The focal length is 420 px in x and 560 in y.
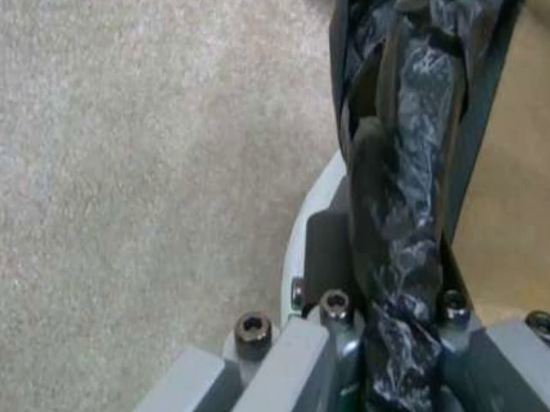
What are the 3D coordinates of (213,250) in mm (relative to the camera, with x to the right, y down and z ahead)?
(-47, 26, 338)

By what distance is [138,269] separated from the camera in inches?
12.39

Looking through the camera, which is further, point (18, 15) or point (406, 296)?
point (18, 15)

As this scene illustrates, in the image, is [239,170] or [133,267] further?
[239,170]

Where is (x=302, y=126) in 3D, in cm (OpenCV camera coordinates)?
(2.5, -5.3, 37.3)

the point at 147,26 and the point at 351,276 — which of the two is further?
the point at 147,26

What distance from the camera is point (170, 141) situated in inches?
12.82

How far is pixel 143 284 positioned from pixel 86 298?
0.118ft

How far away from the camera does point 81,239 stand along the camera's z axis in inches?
11.82

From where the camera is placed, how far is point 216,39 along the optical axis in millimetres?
342

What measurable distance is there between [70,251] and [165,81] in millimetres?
110

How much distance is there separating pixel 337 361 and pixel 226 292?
0.259 metres

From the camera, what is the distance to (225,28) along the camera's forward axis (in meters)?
0.345

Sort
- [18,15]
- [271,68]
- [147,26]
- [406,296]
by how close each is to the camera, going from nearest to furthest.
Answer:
[406,296]
[18,15]
[147,26]
[271,68]

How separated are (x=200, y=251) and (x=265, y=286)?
6.0 centimetres

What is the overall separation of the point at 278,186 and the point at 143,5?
14.5cm

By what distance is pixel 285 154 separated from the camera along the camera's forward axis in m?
0.366

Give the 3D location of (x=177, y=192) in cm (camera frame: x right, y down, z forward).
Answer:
(-7.2, -0.8, 32.7)

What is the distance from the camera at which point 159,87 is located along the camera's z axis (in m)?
0.322

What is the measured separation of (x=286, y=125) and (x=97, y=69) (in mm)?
146

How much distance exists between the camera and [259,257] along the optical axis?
1.160ft

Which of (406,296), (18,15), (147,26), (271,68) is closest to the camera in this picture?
(406,296)

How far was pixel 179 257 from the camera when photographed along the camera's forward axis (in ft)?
1.071
